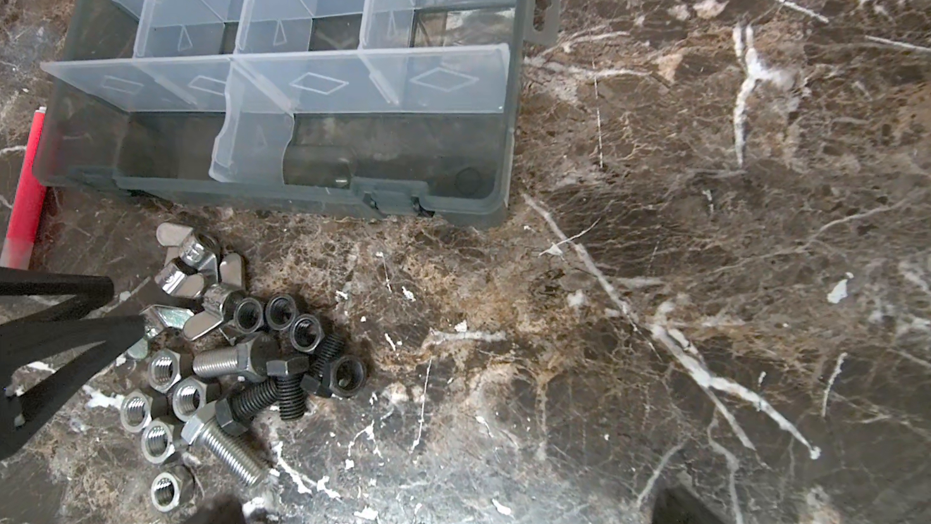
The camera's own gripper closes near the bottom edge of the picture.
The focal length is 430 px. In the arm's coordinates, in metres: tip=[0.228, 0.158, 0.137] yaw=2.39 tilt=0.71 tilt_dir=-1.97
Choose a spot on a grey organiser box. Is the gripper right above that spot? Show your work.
Grey organiser box: at (293, 62)
Spot straight below the gripper: (519, 427)
Gap right in the picture: about -0.104 m
Gap up in the picture: about 0.173 m
Picture right, in the arm's axes = (cos(yaw), sin(yaw)) = (cos(2.39), sin(2.39)) = (-0.731, 0.683)
Picture up, in the arm's axes = (-sin(yaw), cos(yaw)) = (-0.683, -0.731)
Move = gap right * picture right + gap up * picture up = -0.104 * (-0.731, 0.683) + 0.173 * (-0.683, -0.731) = (-0.042, -0.197) m
Target = tip + move = (0.228, 0.158) + (-0.042, -0.197) = (0.186, -0.039) m
Length of the move = sqrt((-0.042)^2 + (-0.197)^2) = 0.201 m
Lined up (within 0.02 m)? 0.201 >= 0.02, so no
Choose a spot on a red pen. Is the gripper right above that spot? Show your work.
Red pen: at (28, 202)
Spot straight below the gripper: (519, 427)
Gap right in the picture: about -0.360 m
Gap up in the picture: about 0.141 m
Picture right, in the arm's axes = (cos(yaw), sin(yaw)) = (cos(2.39), sin(2.39)) = (-0.731, 0.683)
Picture up, in the arm's axes = (-sin(yaw), cos(yaw)) = (-0.683, -0.731)
Move = gap right * picture right + gap up * picture up = -0.360 * (-0.731, 0.683) + 0.141 * (-0.683, -0.731) = (0.167, -0.349) m
Target = tip + move = (0.228, 0.158) + (0.167, -0.349) = (0.395, -0.191) m
Length of the move = sqrt(0.167^2 + (-0.349)^2) = 0.387 m
Lined up (within 0.02 m)? 0.387 >= 0.02, so no
